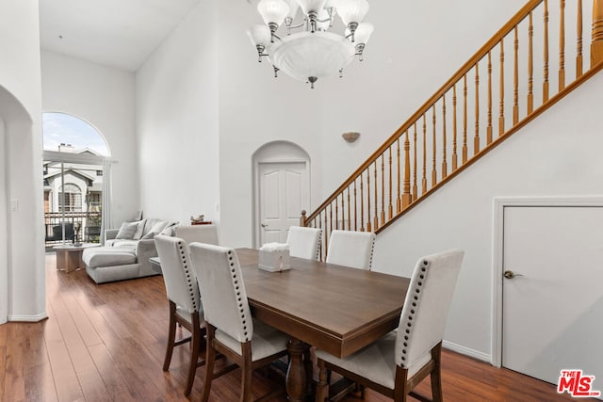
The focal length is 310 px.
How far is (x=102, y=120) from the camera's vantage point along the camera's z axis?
7547 mm

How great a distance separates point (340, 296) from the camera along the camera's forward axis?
70.6 inches

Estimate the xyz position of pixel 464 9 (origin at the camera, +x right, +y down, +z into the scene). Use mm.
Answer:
(1889, -2223, 3553)

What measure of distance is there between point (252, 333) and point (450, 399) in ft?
4.75

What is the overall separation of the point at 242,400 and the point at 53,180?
26.2ft

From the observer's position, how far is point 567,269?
7.07 ft

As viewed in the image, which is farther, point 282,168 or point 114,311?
point 282,168

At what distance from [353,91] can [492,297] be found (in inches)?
136

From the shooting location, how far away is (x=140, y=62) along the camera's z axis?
7582 mm

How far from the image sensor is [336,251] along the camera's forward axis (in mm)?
2822

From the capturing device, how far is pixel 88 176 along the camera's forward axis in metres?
7.62

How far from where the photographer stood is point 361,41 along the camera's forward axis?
2627mm

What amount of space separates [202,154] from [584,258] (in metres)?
5.11

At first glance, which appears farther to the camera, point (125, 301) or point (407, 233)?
point (125, 301)

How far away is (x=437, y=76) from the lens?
3.84 m

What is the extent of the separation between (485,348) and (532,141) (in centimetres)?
169

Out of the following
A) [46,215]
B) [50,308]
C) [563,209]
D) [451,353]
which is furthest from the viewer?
[46,215]

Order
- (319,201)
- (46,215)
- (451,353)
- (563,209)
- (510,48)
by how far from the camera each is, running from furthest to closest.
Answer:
(46,215)
(319,201)
(510,48)
(451,353)
(563,209)

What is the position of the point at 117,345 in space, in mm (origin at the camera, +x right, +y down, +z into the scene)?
(-1707, 1336, 2834)

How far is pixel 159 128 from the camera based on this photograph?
6891 millimetres

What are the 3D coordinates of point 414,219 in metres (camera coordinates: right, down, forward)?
(1.09, 0.18, 2.97)

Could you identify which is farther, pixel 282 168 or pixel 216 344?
pixel 282 168

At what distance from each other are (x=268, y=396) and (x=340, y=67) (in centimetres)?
245
